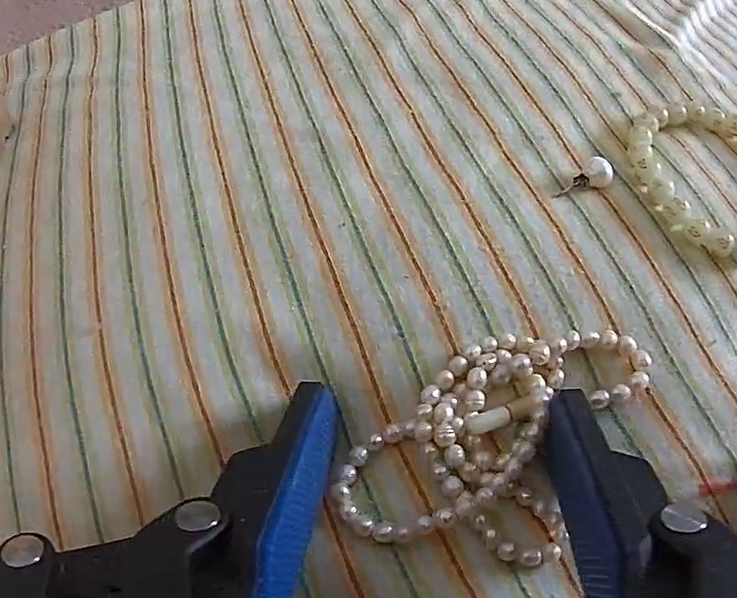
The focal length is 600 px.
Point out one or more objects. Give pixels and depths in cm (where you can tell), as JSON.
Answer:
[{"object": "striped cloth", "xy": [239, 182], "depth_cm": 15.5}, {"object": "pearl necklace", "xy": [483, 436]}, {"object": "cream bead bracelet", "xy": [713, 182]}, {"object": "single pearl earring", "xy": [595, 173], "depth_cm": 15.1}]

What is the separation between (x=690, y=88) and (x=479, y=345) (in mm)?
126

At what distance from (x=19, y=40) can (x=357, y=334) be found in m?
0.196

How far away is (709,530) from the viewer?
7.0 cm

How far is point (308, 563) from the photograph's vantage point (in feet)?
0.345

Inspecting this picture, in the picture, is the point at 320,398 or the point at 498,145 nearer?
the point at 320,398

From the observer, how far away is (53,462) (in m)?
0.114

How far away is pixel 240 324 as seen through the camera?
0.132 metres

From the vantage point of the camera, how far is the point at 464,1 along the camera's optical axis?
19.9 centimetres

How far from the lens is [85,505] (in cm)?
11.0

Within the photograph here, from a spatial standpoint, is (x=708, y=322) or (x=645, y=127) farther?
(x=645, y=127)

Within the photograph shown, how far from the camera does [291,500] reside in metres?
0.089

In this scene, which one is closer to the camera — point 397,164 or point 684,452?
point 684,452

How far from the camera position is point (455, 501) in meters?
0.111

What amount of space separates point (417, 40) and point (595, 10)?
0.247ft

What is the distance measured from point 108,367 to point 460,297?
81 mm

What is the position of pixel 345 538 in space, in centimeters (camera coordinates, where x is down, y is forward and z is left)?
(4.5, 10.8, 0.5)

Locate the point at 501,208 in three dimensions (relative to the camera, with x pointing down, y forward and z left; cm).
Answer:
(-2.3, 14.9, -3.3)
